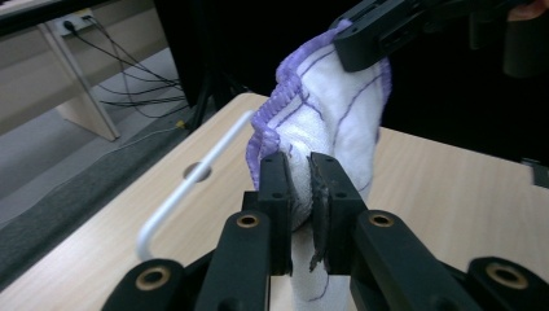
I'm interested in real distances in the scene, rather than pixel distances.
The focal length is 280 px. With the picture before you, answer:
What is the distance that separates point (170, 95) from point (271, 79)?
88.7cm

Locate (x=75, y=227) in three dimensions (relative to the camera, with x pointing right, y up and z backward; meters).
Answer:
(-0.834, -0.300, -1.169)

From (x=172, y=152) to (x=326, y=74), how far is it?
0.44m

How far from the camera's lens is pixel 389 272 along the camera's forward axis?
0.05 m

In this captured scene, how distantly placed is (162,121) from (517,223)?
1.67 metres

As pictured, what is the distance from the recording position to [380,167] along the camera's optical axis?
1.470 ft

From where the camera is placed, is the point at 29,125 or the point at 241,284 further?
the point at 29,125

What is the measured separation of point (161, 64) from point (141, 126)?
0.77 metres

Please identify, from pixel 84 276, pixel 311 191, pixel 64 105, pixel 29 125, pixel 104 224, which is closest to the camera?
pixel 311 191

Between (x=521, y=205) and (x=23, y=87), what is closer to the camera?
(x=521, y=205)

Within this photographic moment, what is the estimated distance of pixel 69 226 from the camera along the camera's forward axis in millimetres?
1175

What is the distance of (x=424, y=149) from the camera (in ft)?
1.54

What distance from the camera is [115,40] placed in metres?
1.42

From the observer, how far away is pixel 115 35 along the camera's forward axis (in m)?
1.41

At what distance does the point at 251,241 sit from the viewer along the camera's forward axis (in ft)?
0.20

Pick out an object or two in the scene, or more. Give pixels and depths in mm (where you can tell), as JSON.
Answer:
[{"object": "white bent-wire rack", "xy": [188, 185]}, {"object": "cloth", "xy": [337, 110], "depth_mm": 140}]

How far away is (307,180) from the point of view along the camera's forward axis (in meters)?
0.10

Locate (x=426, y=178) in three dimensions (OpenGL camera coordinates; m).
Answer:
(0.231, -0.034, -0.426)
